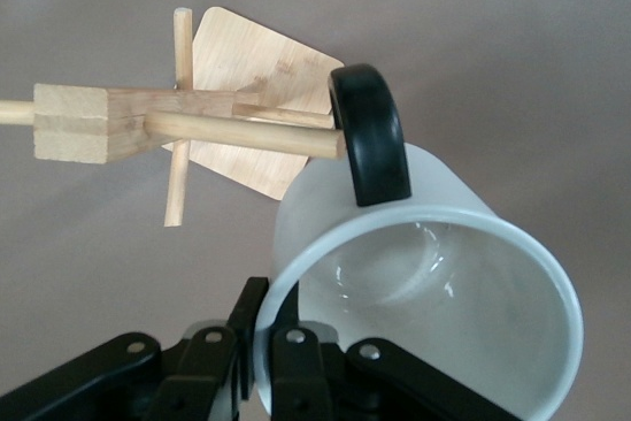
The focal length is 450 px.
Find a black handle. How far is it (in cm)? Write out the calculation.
Position in the image: (372, 131)
Edge pixels: (353, 66), (387, 201)
Apparent size = sqrt((387 - 353)**2 + (201 - 66)**2) = 139 px
Real size ~ 4.3 cm
Depth = focal length * real size / apparent size = 450 * 4.3 / 139 = 13.9 cm
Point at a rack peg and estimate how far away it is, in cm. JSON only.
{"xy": [241, 134], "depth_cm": 15.6}
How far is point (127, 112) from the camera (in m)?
0.161
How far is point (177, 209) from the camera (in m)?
0.260
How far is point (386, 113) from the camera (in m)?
0.130
